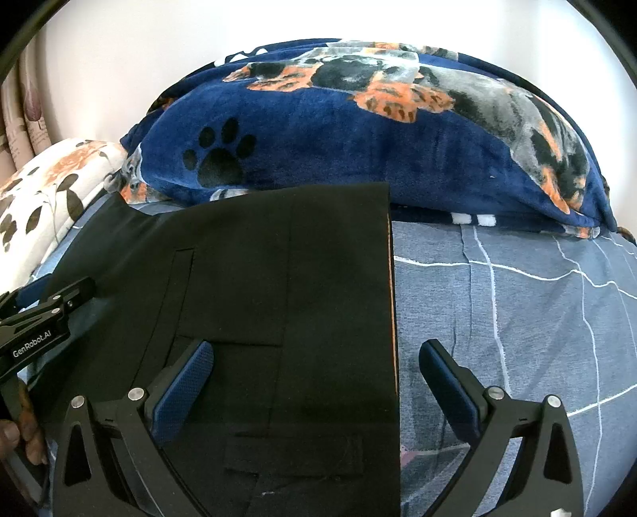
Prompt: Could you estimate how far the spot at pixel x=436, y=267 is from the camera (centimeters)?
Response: Depth: 15.5 centimeters.

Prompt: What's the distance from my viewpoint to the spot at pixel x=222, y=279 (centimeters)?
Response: It's roughly 12.0 centimeters from the lens.

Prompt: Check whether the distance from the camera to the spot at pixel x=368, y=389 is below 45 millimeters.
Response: no

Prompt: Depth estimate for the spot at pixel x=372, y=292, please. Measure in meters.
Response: It's 0.098 meters away.

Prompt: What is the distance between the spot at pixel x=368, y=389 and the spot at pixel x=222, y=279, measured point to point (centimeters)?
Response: Around 8.8 centimeters.

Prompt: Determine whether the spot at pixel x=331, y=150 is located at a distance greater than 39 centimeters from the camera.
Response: no

